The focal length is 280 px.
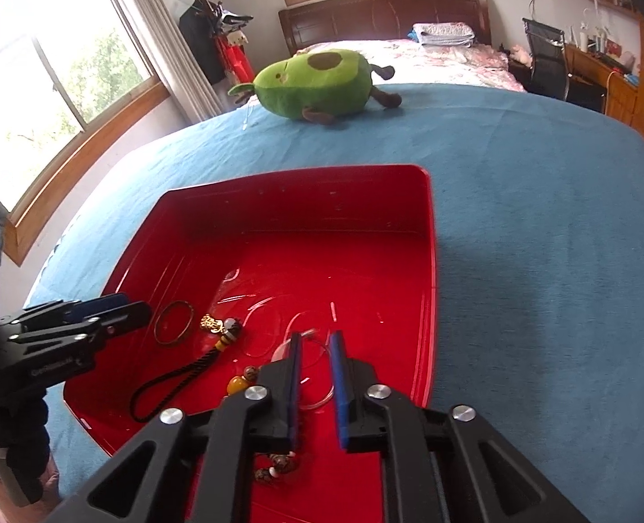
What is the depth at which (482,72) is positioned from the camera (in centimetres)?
116.6

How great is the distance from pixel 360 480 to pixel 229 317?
0.160 meters

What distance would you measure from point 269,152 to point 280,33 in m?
2.490

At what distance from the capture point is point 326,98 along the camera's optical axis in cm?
33.4

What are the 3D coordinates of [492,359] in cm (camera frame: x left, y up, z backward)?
(-10.9, -6.2, -14.4)

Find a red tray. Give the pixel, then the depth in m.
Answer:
(423,241), 0.207 m

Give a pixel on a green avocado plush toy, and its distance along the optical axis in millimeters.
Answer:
[315, 82], 323 millimeters

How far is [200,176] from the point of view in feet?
1.248

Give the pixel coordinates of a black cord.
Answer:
[171,381]

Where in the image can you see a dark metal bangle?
(174, 322)

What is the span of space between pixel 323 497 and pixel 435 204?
0.241 metres

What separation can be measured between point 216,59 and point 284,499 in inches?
98.44

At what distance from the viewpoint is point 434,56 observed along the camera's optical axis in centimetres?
136.2

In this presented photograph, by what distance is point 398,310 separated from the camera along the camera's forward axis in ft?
0.604

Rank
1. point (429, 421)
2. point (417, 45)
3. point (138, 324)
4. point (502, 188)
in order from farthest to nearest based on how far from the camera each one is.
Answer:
point (417, 45) → point (502, 188) → point (138, 324) → point (429, 421)

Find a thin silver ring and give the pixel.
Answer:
(315, 367)

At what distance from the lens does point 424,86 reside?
38.9 cm

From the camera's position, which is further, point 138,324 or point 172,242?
point 172,242

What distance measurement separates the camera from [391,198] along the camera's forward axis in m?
0.190

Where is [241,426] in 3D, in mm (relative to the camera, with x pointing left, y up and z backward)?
(20, -42, -60)

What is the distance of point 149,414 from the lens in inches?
6.92

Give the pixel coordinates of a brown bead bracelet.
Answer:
(247, 374)

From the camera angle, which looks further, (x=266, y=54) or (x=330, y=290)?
(x=266, y=54)
